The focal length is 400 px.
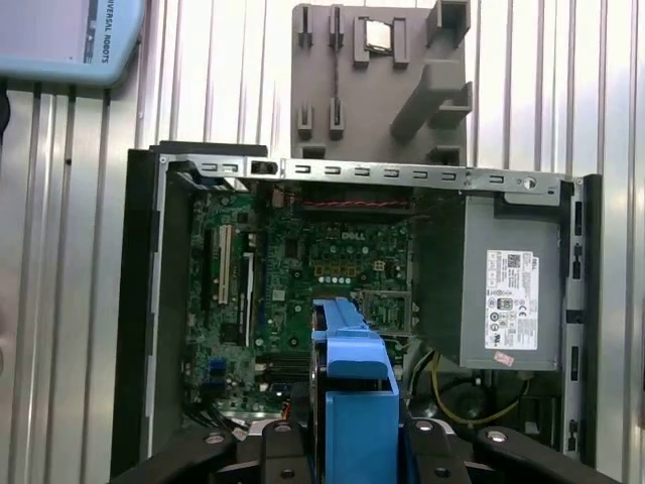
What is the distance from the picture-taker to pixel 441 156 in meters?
0.450

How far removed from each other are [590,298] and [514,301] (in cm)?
5.5

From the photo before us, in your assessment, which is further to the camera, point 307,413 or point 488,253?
point 488,253

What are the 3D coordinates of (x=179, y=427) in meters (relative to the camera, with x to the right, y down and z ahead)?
(-0.152, 0.195, 0.430)

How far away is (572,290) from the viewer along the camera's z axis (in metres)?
0.307

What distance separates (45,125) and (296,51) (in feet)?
1.007

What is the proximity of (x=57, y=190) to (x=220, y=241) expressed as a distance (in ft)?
0.671

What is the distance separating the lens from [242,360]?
0.444m

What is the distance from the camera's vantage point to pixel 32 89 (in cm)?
46.5

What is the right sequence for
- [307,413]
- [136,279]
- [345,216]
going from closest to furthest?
[307,413]
[136,279]
[345,216]

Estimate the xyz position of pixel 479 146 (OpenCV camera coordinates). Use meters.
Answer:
(0.193, -0.121, 0.482)

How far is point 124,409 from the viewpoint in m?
0.285

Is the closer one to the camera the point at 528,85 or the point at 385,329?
the point at 385,329

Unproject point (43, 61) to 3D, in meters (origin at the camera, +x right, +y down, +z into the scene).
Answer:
(-0.302, -0.203, 0.432)

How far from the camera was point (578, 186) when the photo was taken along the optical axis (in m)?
0.311

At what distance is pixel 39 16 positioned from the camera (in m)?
0.437

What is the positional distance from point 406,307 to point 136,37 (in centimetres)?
42.0

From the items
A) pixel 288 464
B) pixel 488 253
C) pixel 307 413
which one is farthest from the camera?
pixel 488 253

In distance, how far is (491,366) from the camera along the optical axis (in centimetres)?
31.2

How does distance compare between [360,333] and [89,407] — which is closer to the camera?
[360,333]

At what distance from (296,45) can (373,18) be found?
0.318ft

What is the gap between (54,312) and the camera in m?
0.456

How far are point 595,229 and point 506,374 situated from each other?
0.201 m
